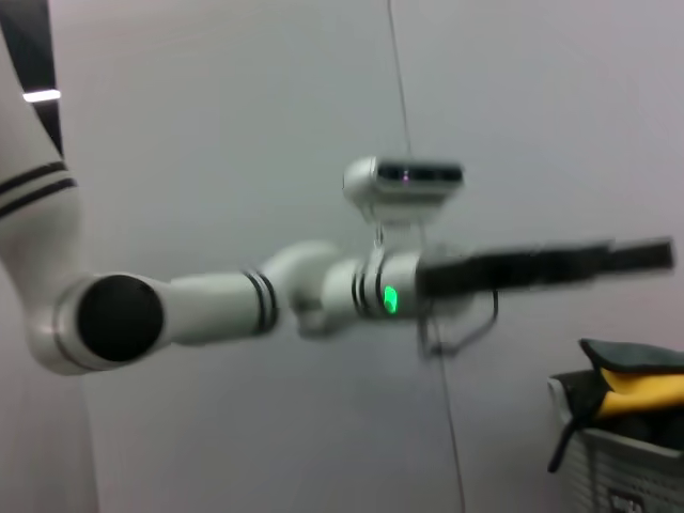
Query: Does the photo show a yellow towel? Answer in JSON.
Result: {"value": true}
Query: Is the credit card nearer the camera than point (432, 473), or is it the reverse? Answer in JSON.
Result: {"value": null}
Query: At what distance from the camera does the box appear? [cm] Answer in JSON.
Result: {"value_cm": 51.0}
